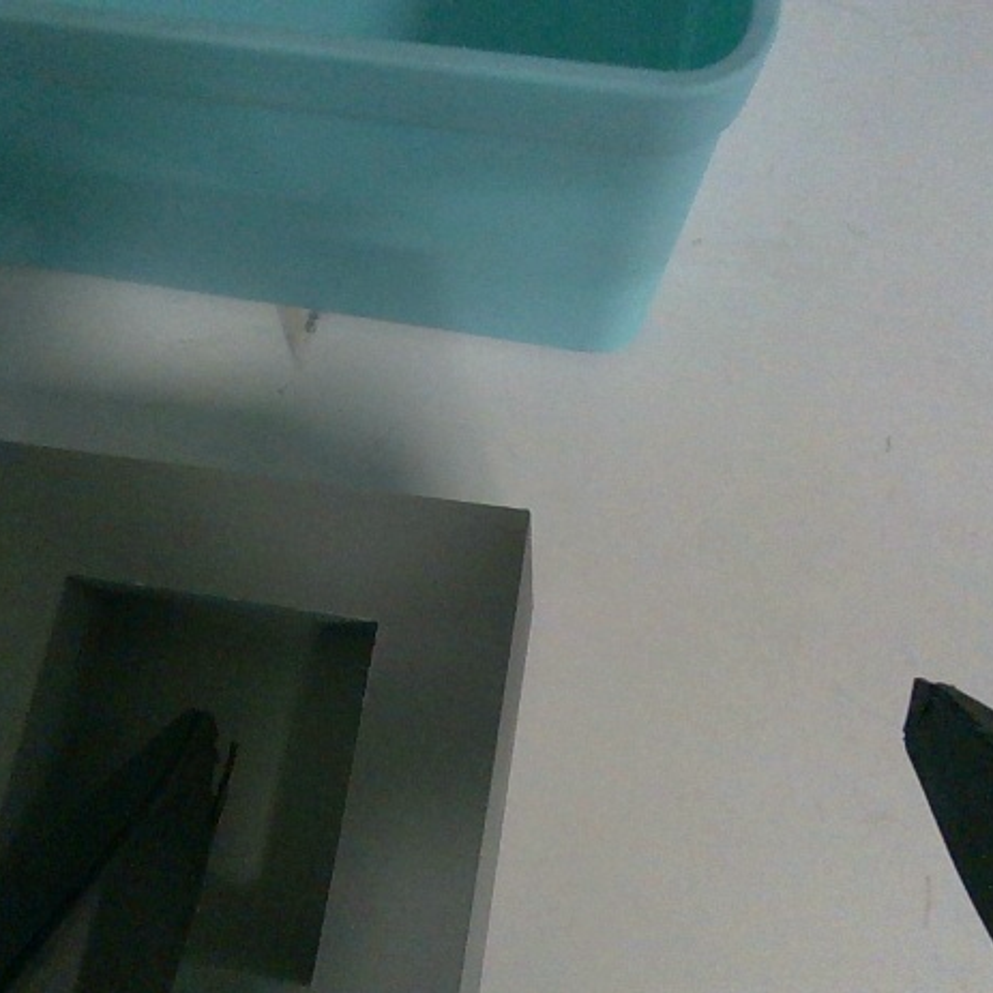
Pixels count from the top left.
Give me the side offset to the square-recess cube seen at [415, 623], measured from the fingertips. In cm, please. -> 1.4 cm to the left
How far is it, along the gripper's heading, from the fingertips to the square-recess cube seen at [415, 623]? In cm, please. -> 2.3 cm
